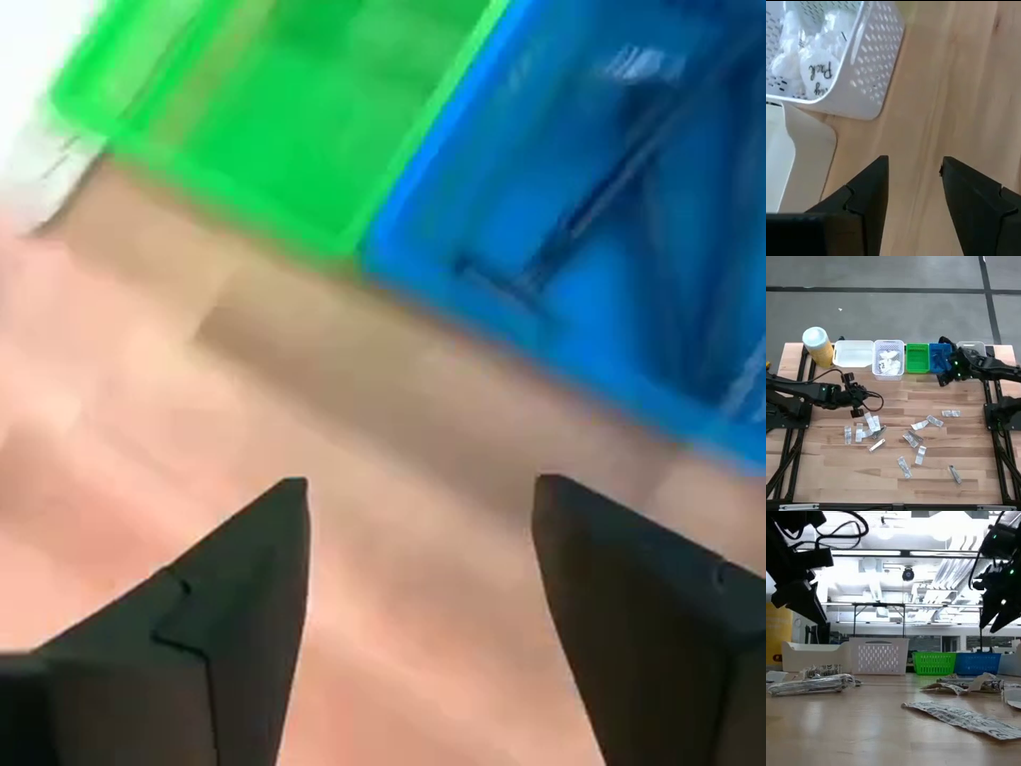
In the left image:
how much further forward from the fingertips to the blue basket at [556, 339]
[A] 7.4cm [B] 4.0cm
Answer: A
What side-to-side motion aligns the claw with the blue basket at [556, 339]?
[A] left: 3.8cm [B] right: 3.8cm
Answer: B
